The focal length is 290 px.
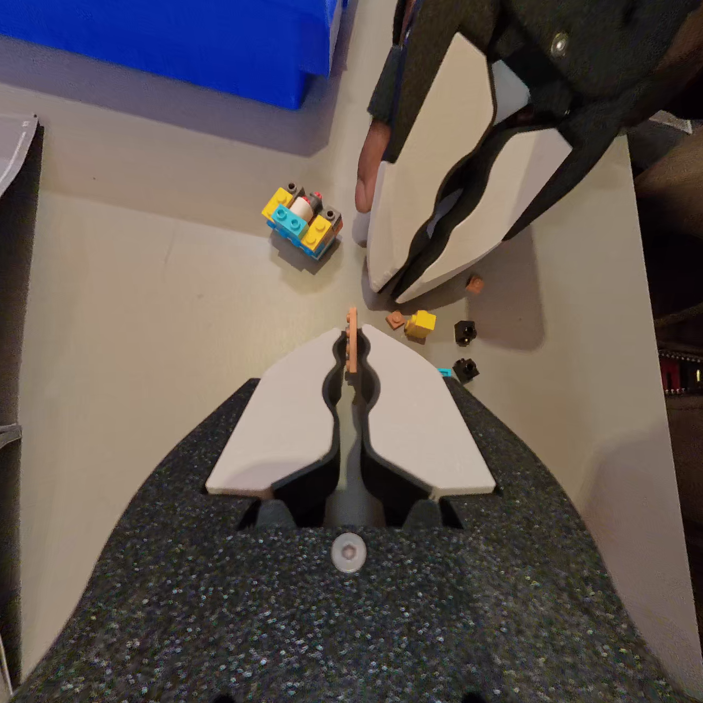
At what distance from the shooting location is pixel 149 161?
0.165 m

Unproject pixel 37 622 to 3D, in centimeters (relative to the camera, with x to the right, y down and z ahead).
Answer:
(-11.9, 10.3, 11.2)

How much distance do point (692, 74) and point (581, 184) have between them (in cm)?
8.4

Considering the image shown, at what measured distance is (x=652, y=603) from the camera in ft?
0.478

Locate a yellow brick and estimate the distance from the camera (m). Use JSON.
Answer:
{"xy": [420, 324], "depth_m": 0.147}

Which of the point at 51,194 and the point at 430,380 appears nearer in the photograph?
the point at 430,380

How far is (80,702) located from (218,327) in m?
0.130

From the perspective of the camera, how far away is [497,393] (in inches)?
6.35

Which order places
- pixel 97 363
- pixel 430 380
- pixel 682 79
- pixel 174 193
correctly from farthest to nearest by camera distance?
1. pixel 682 79
2. pixel 174 193
3. pixel 97 363
4. pixel 430 380

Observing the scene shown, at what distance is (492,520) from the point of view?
58 mm

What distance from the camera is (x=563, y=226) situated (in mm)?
196

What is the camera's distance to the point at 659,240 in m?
0.207

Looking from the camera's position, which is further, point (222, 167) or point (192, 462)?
point (222, 167)

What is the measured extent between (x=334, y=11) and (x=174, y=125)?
0.105m

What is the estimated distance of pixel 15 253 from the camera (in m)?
0.142

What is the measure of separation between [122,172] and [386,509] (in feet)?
0.733

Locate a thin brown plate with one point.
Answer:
(352, 342)

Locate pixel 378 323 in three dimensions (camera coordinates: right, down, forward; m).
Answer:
(0.015, -0.015, 0.162)

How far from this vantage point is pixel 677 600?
148 millimetres

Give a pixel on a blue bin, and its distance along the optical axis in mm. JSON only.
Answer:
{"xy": [171, 38], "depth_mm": 156}
